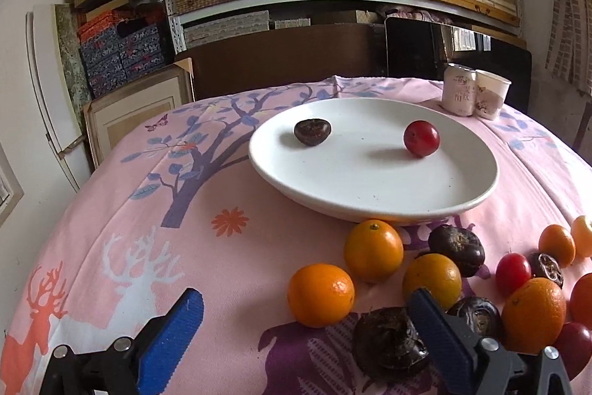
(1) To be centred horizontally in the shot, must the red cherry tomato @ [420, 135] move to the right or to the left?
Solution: Left.
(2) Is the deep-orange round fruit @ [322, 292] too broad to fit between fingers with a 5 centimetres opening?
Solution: No.
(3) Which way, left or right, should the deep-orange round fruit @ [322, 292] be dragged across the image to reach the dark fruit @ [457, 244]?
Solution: Right.
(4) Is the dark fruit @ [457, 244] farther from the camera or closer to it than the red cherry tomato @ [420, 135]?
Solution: Closer.
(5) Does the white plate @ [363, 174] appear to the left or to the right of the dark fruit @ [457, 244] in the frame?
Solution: Left.
